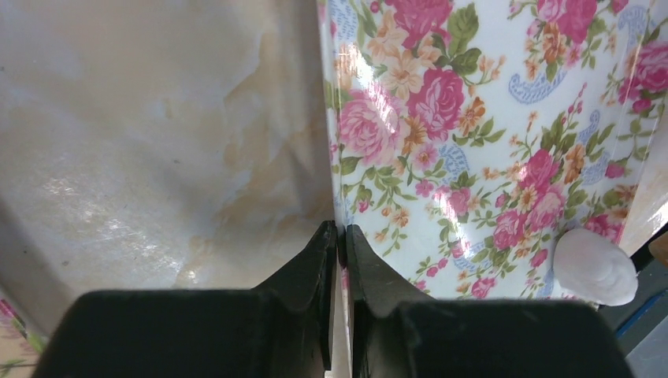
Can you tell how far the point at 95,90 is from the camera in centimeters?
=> Roughly 10 cm
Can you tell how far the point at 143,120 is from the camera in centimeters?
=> Roughly 11 cm
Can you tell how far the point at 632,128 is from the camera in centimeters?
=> Roughly 21 cm
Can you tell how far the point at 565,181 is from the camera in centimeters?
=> Roughly 21 cm
